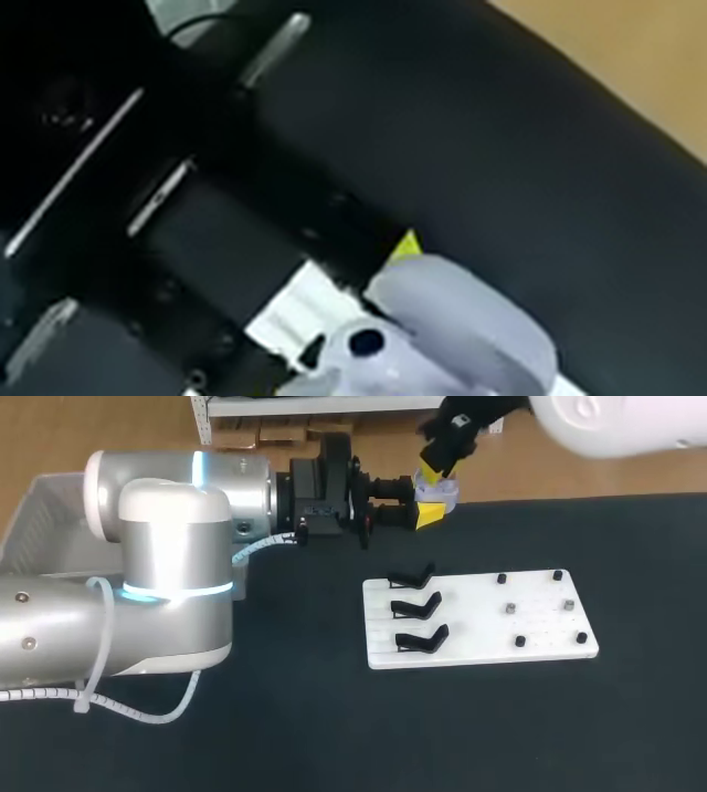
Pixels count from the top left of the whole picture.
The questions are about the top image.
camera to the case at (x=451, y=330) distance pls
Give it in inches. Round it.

5

